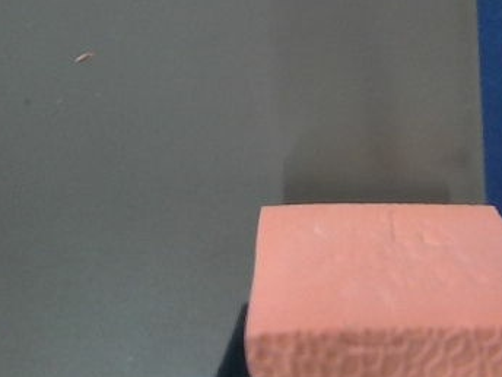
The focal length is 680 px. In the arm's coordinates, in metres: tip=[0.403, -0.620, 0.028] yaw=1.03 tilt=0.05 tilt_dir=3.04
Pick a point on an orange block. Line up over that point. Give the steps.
Orange block: at (403, 323)
Where the gripper would land: (390, 337)
Gap right in the image ≈ 0.001 m
Gap up in the image ≈ 0.020 m
Image right, in the arm's axes = (cos(yaw), sin(yaw)) = (cos(1.03), sin(1.03)) = (0.515, 0.857)
Image up, in the arm's axes = (-sin(yaw), cos(yaw)) = (-0.857, 0.515)
Move = gap right * image right + gap up * image up = 0.001 * (0.515, 0.857) + 0.020 * (-0.857, 0.515) = (-0.017, 0.011) m
Goal = tip + move = (0.403, -0.620) + (-0.017, 0.011) = (0.386, -0.609) m
Length of the move = sqrt((-0.017)^2 + 0.011^2) = 0.02025 m
Lined up already (within 0.02 m)? 0.02025 >= 0.02, so no
